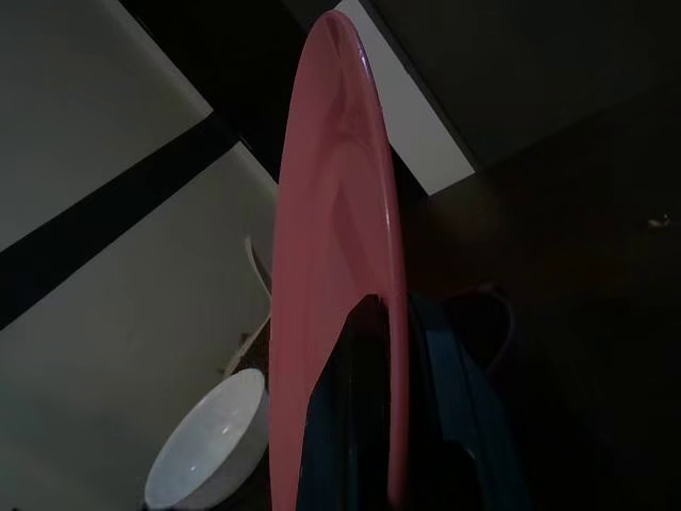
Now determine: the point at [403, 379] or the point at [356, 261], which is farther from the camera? The point at [356, 261]
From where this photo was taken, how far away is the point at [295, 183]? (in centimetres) About 19.7 cm
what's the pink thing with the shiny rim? It's a plate, seen nearly edge-on.
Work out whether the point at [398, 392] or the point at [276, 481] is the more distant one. The point at [276, 481]
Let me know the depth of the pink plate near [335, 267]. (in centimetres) About 16.3 cm
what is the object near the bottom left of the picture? It's a white bowl.
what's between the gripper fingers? the edge of the pink plate
